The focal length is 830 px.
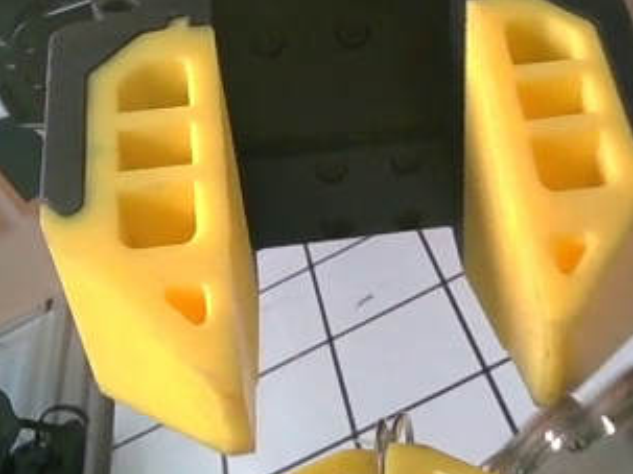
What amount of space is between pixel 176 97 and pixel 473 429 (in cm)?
44.2

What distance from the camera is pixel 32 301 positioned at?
2.971 ft

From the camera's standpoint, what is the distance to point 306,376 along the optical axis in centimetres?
63.9

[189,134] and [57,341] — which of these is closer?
[189,134]

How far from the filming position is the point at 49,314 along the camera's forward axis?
88.2cm

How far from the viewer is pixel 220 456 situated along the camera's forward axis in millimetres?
621

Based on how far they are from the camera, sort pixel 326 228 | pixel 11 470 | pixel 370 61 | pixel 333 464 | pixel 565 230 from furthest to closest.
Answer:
pixel 11 470, pixel 326 228, pixel 370 61, pixel 565 230, pixel 333 464

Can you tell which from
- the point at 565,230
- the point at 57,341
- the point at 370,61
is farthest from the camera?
the point at 57,341

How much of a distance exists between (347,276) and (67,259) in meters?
0.597

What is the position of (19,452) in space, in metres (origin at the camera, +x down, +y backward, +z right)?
(0.166, -0.663, -0.229)

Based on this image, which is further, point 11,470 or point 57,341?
point 57,341

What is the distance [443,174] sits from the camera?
17.4 cm

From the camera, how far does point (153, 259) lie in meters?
0.110

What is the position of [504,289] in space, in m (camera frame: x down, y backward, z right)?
(0.008, -0.123, 0.028)

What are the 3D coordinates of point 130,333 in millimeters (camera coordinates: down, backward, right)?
(12, -109, -24)

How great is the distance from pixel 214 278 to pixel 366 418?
1.608ft

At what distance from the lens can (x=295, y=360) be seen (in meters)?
0.658

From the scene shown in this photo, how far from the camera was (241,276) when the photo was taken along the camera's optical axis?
0.120m

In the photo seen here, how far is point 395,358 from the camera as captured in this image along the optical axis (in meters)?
0.610

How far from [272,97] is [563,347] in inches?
3.27

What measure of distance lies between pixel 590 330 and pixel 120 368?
63 millimetres

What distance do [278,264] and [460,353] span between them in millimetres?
233
